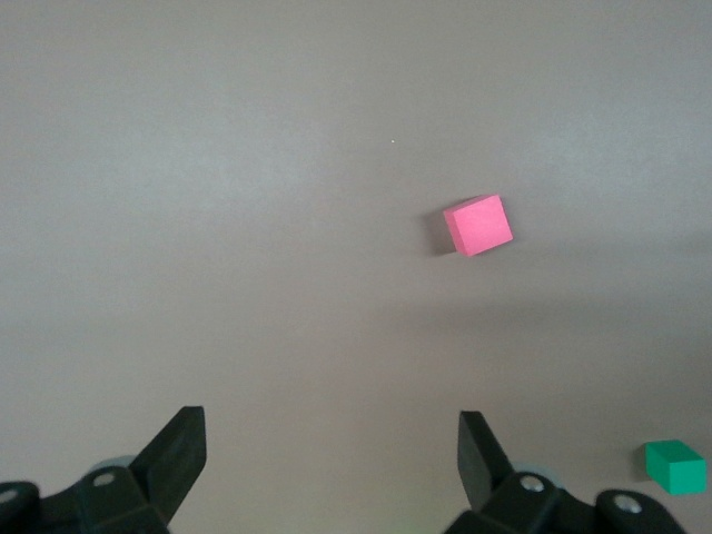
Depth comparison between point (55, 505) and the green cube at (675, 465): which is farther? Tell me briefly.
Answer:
The green cube at (675, 465) is deeper.
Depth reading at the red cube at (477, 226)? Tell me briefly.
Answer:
About 0.530 meters from the camera.
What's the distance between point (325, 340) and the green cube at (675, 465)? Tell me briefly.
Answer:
Somewhere around 0.511 meters.
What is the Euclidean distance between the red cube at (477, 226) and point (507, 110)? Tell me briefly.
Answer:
Roughly 0.166 meters in a straight line.
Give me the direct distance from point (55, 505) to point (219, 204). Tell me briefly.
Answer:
Somewhere around 0.514 meters.
